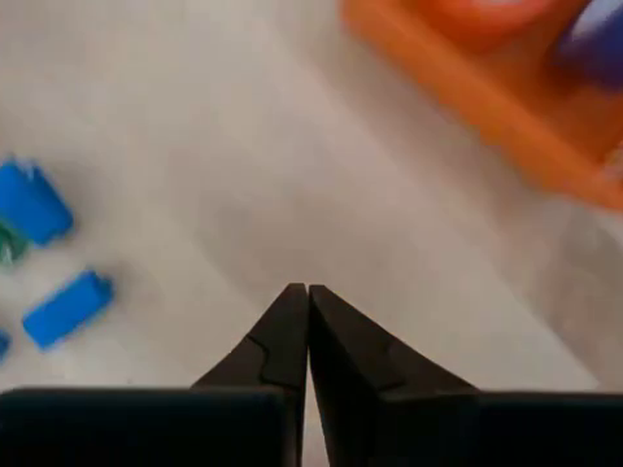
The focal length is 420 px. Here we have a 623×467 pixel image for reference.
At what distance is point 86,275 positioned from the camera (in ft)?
0.581

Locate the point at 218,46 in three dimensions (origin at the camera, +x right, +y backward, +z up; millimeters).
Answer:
(-42, -187, 85)

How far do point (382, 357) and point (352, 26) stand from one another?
0.538 feet

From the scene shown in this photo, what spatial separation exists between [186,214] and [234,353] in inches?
5.33

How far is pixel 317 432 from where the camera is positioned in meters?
0.200

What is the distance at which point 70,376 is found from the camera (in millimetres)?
193

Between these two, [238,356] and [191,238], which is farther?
[191,238]

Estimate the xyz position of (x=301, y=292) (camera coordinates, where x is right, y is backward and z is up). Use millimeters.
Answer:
(-3, -100, -14)

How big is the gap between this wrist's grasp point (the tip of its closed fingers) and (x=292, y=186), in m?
0.093

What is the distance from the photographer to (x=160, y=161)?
0.189 meters

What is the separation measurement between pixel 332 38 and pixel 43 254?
0.553 ft

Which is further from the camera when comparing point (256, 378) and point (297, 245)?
point (297, 245)

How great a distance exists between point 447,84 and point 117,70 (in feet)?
0.489

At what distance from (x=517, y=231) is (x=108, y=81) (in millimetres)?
200

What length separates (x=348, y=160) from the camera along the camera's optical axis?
193 millimetres

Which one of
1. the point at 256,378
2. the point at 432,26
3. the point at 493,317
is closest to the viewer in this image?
the point at 256,378

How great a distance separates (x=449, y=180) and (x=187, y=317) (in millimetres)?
136

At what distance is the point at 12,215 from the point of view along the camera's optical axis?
0.167m

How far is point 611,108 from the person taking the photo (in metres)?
0.196

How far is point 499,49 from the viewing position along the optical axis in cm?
19.1

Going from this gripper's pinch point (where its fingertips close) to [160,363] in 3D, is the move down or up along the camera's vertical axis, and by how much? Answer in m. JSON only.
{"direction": "down", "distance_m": 0.044}

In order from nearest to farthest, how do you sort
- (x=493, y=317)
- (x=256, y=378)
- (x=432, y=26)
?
(x=256, y=378), (x=432, y=26), (x=493, y=317)

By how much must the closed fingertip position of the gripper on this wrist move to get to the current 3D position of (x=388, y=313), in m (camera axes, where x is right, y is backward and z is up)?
(0.036, -0.090, -0.018)

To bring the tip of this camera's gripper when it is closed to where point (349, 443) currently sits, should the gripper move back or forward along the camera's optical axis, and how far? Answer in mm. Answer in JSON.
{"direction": "back", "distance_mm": 39}

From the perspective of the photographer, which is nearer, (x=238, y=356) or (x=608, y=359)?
(x=238, y=356)

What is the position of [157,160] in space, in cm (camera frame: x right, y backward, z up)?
(-7.2, -18.9, 3.4)

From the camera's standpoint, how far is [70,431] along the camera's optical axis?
1.26 inches
